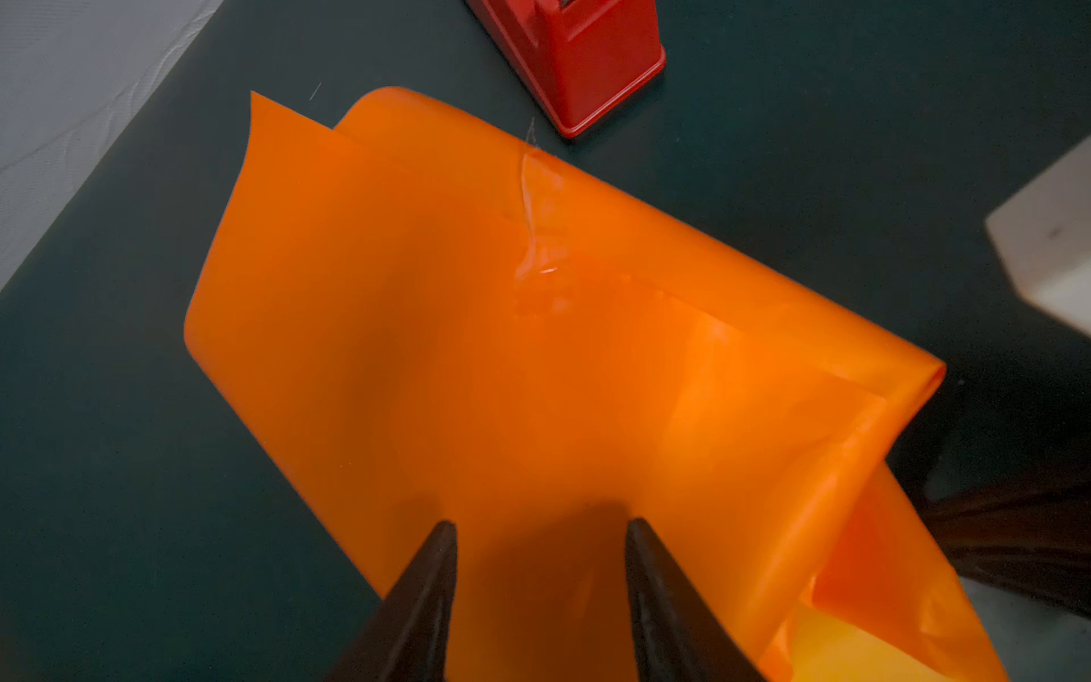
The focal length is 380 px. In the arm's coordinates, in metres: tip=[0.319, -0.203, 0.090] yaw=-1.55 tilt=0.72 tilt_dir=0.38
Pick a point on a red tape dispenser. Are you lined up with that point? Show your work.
Red tape dispenser: at (585, 50)
Where the gripper would land, going straight down: (545, 544)
Offset right in the image ≈ 0.010 m
Offset up in the image ≈ 0.174 m
Image right, in the arm's axes = (cos(yaw), sin(yaw)) = (cos(-1.55), sin(-1.55)) = (0.021, -1.000)
Image up, in the arm's axes = (-sin(yaw), cos(yaw)) = (1.000, 0.021)
Move = offset right · image right + offset up · image up = 0.010 · (0.021, -1.000) + 0.174 · (1.000, 0.021) = (0.174, -0.006) m
Goal = tip + move = (0.319, -0.203) + (0.174, -0.006) = (0.493, -0.209) m
Distance to move = √(0.174² + (-0.006)²) = 0.174 m
Lined up (within 0.02 m)? 0.174 ≥ 0.02, so no
